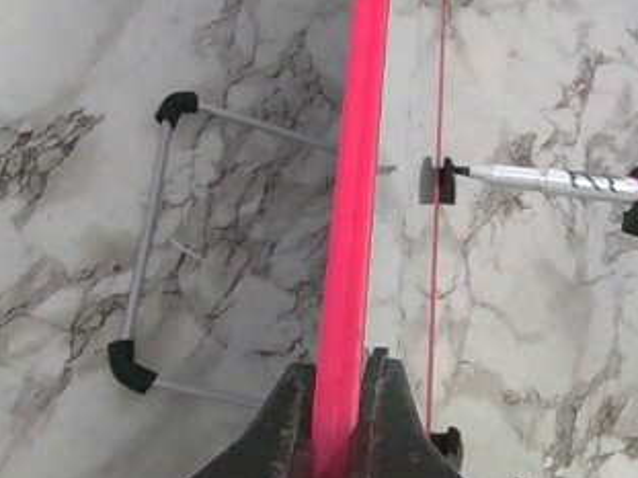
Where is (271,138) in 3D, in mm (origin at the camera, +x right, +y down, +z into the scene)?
(-24, -53, 475)

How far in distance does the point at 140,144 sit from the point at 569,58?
1.244 ft

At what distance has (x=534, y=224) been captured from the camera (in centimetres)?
56.5

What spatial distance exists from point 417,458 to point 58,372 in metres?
0.290

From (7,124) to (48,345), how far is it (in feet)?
0.337

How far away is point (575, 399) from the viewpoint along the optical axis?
517mm

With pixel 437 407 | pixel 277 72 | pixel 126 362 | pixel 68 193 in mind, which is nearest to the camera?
pixel 126 362

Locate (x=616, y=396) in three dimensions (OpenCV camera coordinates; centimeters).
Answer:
(18.5, 9.8, 53.7)

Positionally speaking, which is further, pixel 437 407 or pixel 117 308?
pixel 437 407

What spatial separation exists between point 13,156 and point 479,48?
341 millimetres

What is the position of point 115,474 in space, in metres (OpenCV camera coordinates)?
(-0.081, 0.095, 0.358)

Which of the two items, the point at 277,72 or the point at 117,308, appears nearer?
the point at 117,308

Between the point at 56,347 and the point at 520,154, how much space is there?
1.118ft

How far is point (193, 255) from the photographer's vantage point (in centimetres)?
42.0

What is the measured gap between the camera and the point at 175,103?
44.8 centimetres

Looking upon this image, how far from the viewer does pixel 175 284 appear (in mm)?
408

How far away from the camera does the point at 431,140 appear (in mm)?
539

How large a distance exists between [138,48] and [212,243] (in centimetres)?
11.0

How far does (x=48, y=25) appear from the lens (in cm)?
43.4

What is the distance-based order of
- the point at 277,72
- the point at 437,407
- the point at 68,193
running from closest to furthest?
the point at 68,193
the point at 437,407
the point at 277,72

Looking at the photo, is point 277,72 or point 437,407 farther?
point 277,72

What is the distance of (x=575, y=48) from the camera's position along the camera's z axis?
0.684m

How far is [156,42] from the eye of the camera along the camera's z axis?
18.30 inches
